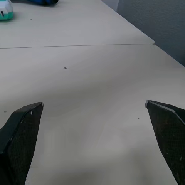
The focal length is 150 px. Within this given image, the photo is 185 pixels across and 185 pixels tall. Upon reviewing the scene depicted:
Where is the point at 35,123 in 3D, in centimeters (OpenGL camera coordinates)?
(-3.2, -1.8, -8.4)

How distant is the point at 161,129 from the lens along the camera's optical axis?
8.7 cm

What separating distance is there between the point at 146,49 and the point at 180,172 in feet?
1.016

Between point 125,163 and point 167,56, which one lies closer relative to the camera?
point 125,163

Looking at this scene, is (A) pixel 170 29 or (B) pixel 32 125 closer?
(B) pixel 32 125

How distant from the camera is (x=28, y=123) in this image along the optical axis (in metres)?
0.074

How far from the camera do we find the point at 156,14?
22.83 inches

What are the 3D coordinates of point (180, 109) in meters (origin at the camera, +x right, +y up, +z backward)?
(0.044, -0.009, -0.079)

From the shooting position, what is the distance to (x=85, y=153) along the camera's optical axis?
12.6 centimetres

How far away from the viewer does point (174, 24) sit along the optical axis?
0.530 m

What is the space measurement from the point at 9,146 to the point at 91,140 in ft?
0.298

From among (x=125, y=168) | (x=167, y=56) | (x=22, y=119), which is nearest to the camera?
(x=22, y=119)

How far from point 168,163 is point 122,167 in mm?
46

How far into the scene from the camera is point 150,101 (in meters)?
0.103

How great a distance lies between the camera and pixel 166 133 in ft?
0.272

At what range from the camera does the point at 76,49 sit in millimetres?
282

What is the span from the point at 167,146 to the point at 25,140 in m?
0.072

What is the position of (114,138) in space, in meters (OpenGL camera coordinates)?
(0.020, -0.043, -0.142)

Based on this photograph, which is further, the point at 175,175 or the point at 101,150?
the point at 101,150

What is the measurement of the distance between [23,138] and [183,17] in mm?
602

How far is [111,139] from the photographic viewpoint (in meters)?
0.142

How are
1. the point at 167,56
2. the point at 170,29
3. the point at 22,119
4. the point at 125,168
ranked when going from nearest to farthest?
the point at 22,119 < the point at 125,168 < the point at 167,56 < the point at 170,29
